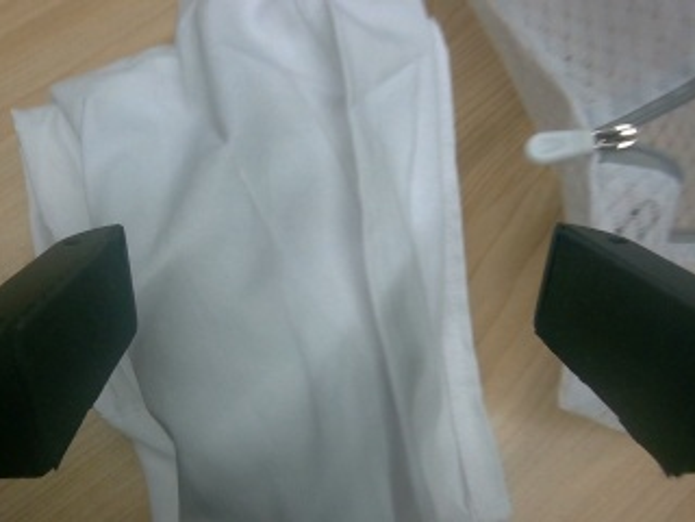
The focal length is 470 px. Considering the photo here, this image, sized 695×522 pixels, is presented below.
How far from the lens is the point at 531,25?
23.6 centimetres

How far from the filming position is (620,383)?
0.266 feet

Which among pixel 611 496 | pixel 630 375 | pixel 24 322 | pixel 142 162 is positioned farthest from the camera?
pixel 611 496

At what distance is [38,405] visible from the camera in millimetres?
59

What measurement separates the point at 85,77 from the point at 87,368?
6.80 inches

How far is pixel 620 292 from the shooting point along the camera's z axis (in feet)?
0.26

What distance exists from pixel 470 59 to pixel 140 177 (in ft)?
0.55

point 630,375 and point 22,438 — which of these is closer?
point 22,438

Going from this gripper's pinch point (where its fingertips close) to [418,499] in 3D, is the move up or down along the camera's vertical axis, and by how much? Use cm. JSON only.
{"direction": "down", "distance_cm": 7.8}

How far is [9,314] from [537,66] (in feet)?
0.77

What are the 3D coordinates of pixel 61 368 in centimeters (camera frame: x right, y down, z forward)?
(-4.2, 1.6, 6.5)

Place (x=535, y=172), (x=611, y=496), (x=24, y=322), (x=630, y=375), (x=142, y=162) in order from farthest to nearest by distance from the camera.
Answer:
(x=535, y=172) > (x=611, y=496) > (x=142, y=162) > (x=630, y=375) > (x=24, y=322)

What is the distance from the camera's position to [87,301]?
0.240ft

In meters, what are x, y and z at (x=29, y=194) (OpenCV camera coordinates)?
(-0.128, -0.027, 0.178)

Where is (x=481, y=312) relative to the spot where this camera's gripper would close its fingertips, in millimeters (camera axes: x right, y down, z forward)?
(59, 25, 90)

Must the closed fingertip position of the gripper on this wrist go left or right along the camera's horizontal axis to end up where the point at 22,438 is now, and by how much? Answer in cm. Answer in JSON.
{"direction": "left", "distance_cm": 3.7}

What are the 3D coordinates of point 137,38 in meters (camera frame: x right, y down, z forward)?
(-0.097, -0.103, 0.208)

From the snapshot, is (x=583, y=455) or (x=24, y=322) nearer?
(x=24, y=322)

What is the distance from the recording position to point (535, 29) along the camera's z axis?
0.774 feet

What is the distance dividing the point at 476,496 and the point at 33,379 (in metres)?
0.15

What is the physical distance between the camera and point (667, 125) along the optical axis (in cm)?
22.8

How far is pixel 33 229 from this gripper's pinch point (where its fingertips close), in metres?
0.14

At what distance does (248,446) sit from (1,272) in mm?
122

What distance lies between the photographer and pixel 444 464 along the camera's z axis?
5.95 inches

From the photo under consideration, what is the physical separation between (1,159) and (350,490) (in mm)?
186

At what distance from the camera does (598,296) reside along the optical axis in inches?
3.33

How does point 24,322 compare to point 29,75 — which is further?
point 29,75
